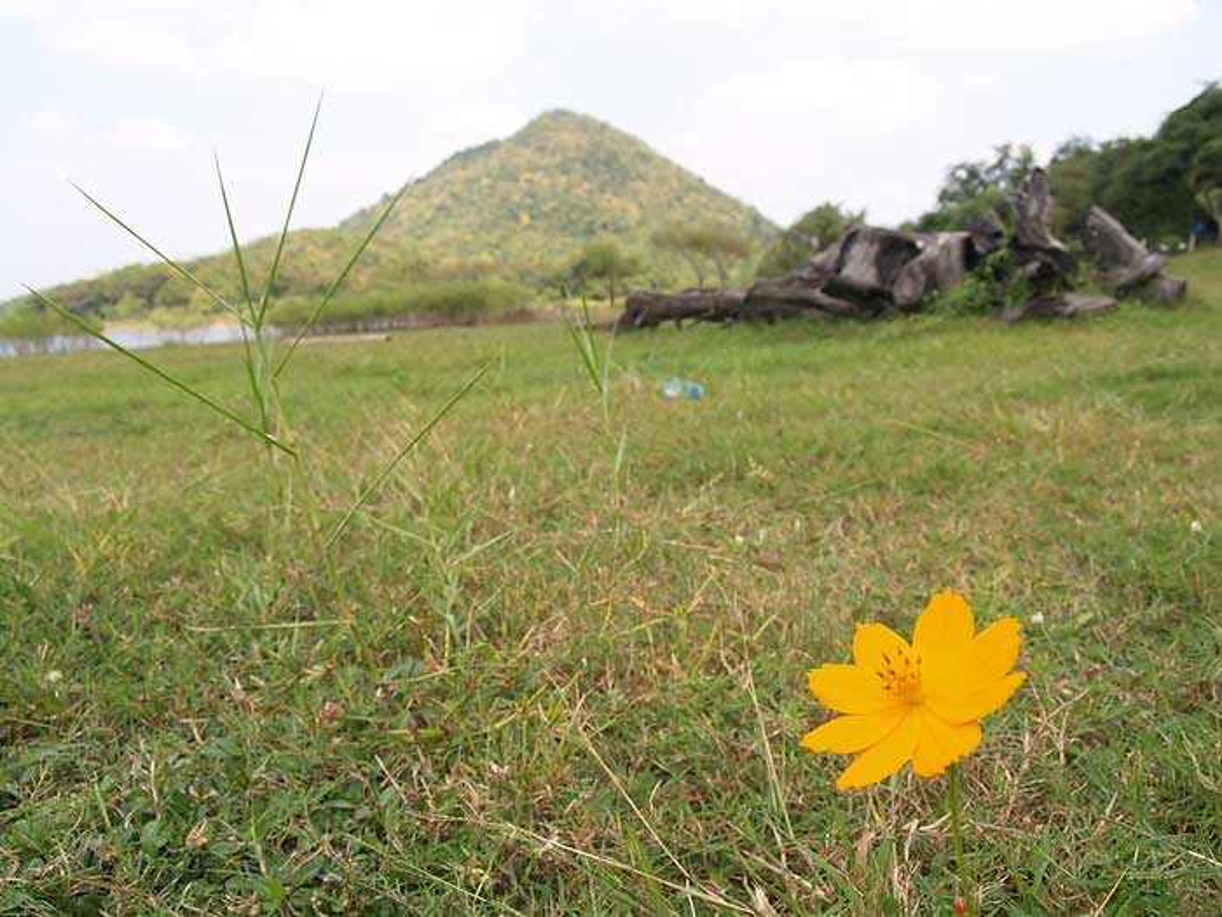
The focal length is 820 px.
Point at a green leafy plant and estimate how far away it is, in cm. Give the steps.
Position in the image: (273, 371)
Edges: (215, 161), (372, 664)
Span in the image = √((372 − 215)² + (664 − 161)²) = 527 px
Real span ≈ 31.6 cm
Distance = focal length × real span ÷ span in the image = 820 × 31.6 ÷ 527 = 49.2 cm
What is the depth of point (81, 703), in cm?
51.9
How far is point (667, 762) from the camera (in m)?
0.47
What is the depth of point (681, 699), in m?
0.52
